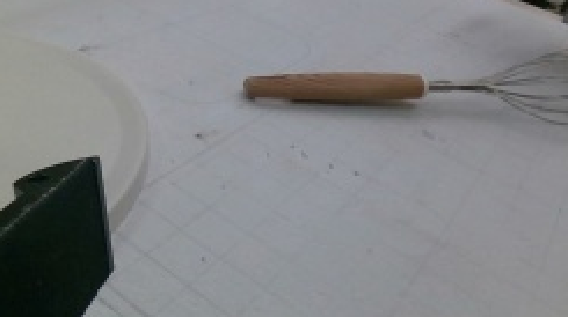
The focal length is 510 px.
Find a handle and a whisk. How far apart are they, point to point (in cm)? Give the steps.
Handle: at (337, 86), depth ≈ 33.7 cm
Whisk: at (557, 89), depth ≈ 46.4 cm
Gap across the image ≈ 21.4 cm
Depth gap = 46.4 - 33.7 = 12.7 cm
Total distance = sqrt(gap across the image^2 + depth gap^2) = sqrt(21.4^2 + 12.7^2) = 24.9 cm
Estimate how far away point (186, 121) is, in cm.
29.6
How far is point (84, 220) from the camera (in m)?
0.084
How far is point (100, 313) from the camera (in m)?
0.181
